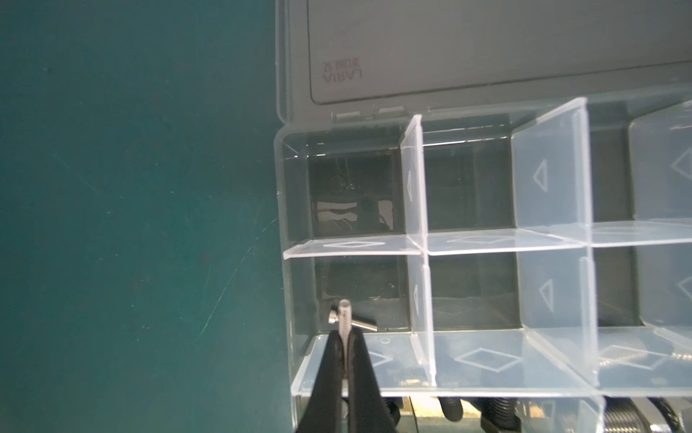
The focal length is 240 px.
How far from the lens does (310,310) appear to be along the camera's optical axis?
18.1 centimetres

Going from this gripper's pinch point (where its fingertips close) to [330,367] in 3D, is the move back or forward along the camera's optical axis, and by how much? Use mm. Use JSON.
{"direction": "back", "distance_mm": 17}

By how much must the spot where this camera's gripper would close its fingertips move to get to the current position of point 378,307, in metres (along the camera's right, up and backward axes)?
(0.028, -0.014, -0.082)

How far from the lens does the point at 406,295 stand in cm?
17.3

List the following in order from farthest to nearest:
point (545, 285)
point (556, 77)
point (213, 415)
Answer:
point (213, 415), point (556, 77), point (545, 285)

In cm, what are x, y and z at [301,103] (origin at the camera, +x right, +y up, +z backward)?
(-3.0, 7.4, -18.0)

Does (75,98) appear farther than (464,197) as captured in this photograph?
Yes

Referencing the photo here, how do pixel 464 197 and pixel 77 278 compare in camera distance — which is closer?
pixel 464 197

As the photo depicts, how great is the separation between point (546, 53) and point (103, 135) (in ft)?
1.10

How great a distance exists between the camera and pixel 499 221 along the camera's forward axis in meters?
0.16

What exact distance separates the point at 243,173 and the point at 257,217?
1.31 inches

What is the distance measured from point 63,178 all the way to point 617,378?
388 millimetres

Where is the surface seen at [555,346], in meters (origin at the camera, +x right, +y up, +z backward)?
(0.116, -0.069, -0.132)

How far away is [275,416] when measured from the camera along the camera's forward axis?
190mm

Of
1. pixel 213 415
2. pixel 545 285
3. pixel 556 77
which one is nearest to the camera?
pixel 545 285

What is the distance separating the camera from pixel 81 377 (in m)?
0.21

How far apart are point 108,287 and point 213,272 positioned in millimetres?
95

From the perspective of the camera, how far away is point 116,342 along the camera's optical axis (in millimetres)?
203

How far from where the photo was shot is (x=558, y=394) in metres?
0.11

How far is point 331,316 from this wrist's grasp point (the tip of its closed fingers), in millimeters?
86

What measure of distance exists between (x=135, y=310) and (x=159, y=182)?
0.333 ft

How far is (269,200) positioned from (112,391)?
20.4cm

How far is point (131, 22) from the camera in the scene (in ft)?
0.64

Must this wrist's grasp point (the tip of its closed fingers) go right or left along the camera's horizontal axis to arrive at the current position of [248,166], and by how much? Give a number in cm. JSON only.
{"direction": "left", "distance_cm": 7.1}

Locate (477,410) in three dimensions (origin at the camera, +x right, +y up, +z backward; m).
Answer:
(0.091, -0.125, -0.163)

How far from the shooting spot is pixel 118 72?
0.20 meters

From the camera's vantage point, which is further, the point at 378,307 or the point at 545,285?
the point at 378,307
